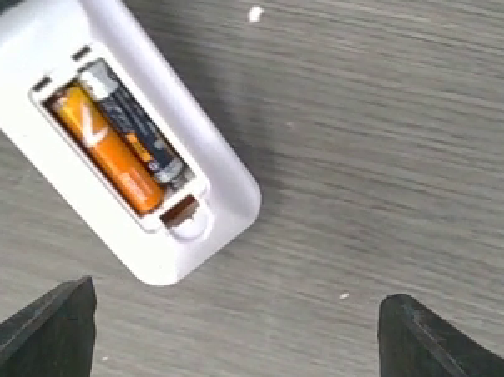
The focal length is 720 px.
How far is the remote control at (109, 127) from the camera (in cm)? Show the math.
Real size ≈ 4.7 cm
Opposite edges: (45, 175), (177, 78)
Apparent size = √((177 - 45)² + (175 - 78)²) = 164 px
Distance from the camera = focal length × real size / apparent size = 720 × 4.7 / 164 = 20.6 cm
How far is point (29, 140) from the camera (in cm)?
20.2
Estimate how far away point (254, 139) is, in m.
0.240
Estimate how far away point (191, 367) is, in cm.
26.2
